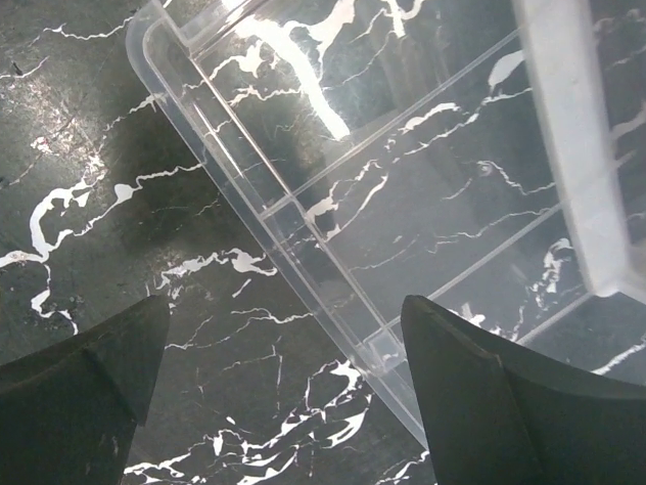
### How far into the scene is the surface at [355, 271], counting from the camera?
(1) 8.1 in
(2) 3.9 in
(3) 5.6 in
1

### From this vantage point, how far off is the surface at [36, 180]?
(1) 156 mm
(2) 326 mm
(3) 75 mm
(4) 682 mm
1

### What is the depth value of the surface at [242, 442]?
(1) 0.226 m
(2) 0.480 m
1

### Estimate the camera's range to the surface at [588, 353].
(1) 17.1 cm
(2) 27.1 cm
2

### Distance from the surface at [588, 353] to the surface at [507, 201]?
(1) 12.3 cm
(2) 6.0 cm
1

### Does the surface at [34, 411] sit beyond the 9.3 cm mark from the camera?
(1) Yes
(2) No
2

